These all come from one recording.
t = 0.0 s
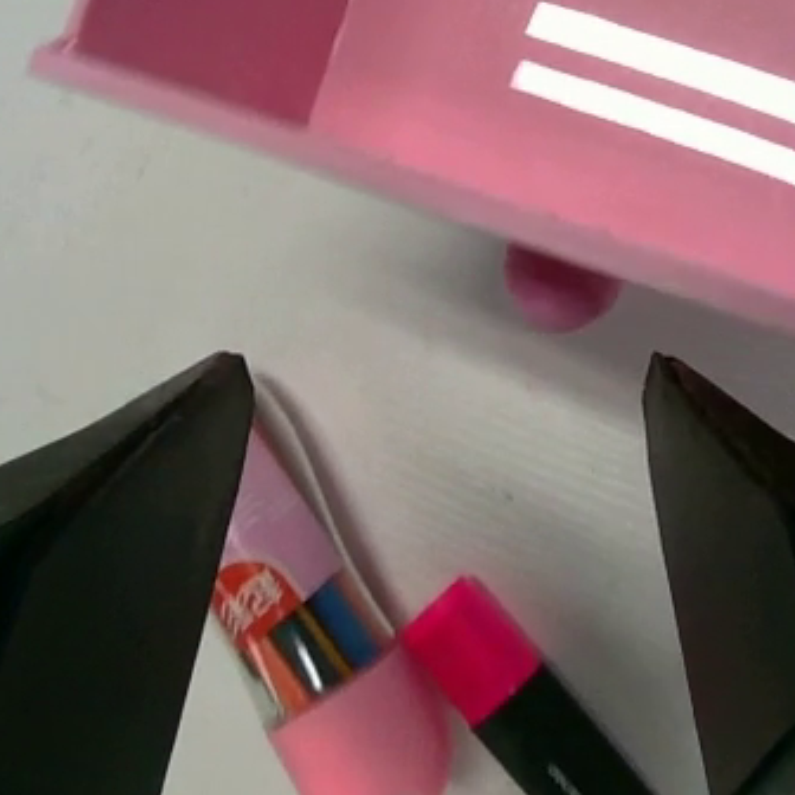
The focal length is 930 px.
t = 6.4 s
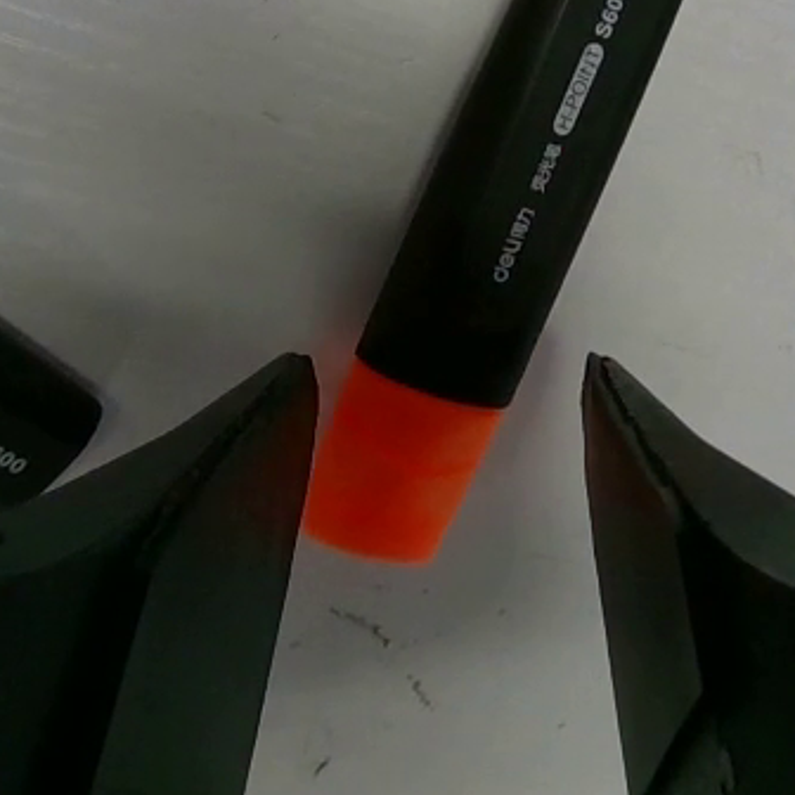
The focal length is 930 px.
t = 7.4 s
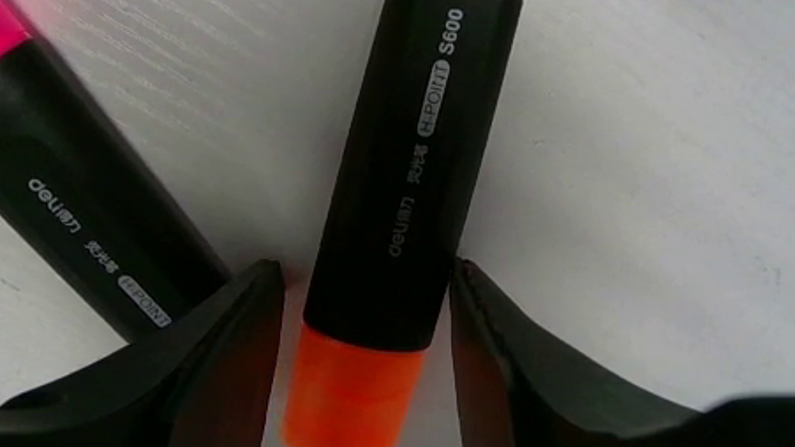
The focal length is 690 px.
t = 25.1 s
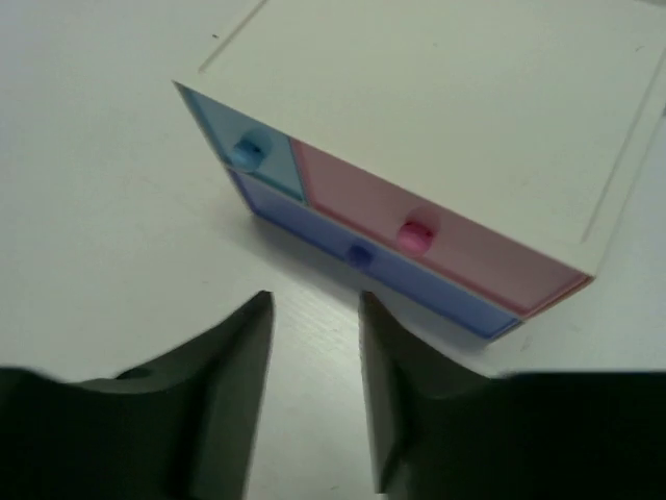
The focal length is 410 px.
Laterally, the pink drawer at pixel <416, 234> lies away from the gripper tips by 5.0 centimetres right.
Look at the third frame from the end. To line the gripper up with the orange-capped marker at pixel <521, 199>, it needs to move 1.2 centimetres right.
